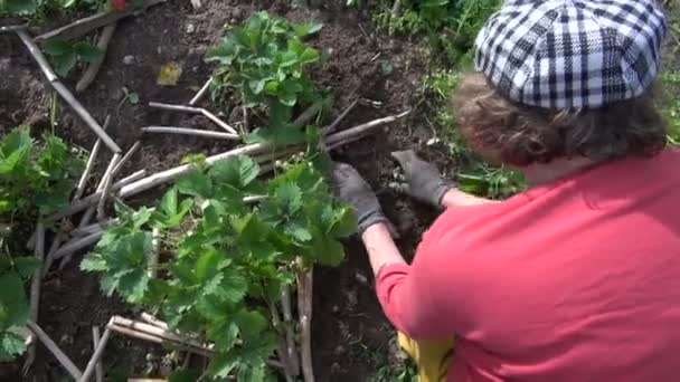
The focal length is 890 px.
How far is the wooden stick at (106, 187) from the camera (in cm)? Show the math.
Edge pixels: (114, 153), (96, 219)
True span ≈ 19.9 cm
Span in pixels = √((114 − 96)² + (219 − 153)²) = 68 px
Distance = focal length × true span / span in pixels = 890 × 19.9 / 68 = 260.5 cm
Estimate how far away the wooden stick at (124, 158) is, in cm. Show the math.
Edge pixels: (139, 141), (112, 174)
True span ≈ 12.5 cm
Span in pixels = √((139 − 112)² + (174 − 141)²) = 43 px
Distance = focal length × true span / span in pixels = 890 × 12.5 / 43 = 258.7 cm
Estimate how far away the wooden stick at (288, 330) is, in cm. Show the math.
Edge pixels: (284, 284), (295, 376)
True span ≈ 24.7 cm
Span in pixels = √((295 − 284)² + (376 − 284)²) = 93 px
Distance = focal length × true span / span in pixels = 890 × 24.7 / 93 = 236.4 cm
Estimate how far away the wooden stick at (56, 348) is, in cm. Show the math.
Edge pixels: (29, 320), (80, 378)
True span ≈ 21.2 cm
Span in pixels = √((80 − 29)² + (378 − 320)²) = 77 px
Distance = focal length × true span / span in pixels = 890 × 21.2 / 77 = 245.0 cm
